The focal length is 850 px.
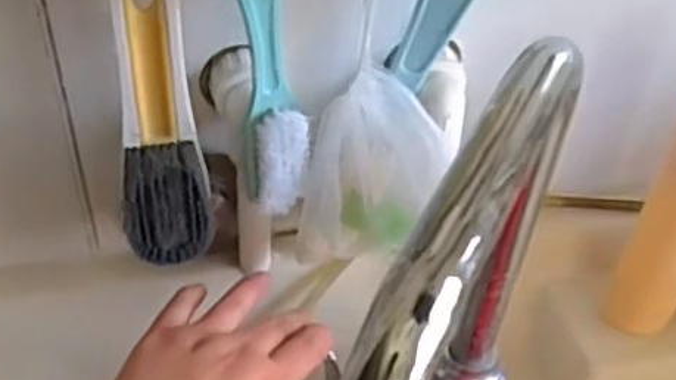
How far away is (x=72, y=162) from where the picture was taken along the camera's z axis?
1.663ft

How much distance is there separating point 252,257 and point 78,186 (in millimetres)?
119

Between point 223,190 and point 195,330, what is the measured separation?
0.131m

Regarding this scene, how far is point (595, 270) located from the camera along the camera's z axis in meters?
0.596

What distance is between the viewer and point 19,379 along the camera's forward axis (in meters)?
0.564

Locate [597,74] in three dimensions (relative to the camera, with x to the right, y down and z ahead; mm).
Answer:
(156, -69, 567)

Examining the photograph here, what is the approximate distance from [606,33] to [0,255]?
0.403m

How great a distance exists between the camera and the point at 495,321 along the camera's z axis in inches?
18.97

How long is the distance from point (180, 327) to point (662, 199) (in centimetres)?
28.4

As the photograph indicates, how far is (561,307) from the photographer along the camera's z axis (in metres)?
0.597

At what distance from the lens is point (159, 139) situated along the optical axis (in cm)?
45.6

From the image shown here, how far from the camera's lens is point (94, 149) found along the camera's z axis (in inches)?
19.78

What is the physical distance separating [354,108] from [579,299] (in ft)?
0.772

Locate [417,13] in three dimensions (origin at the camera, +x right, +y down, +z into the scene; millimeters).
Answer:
(38, -88, 456)

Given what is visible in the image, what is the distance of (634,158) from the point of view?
0.606 meters

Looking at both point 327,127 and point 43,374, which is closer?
point 327,127

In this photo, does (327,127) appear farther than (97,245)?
No

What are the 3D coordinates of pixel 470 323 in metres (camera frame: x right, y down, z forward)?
(0.072, 0.075, 0.484)

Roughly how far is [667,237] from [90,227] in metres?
0.352

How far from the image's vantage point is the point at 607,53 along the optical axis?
56.0 cm
